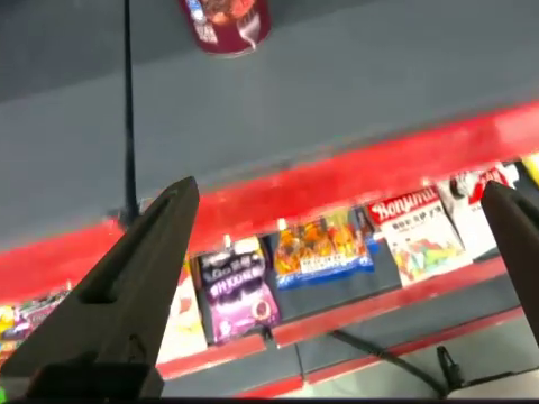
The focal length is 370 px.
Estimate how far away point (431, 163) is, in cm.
24.8
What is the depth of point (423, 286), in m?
0.609
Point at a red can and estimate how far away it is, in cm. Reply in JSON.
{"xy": [229, 21], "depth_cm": 27.3}
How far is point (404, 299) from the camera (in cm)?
61.4
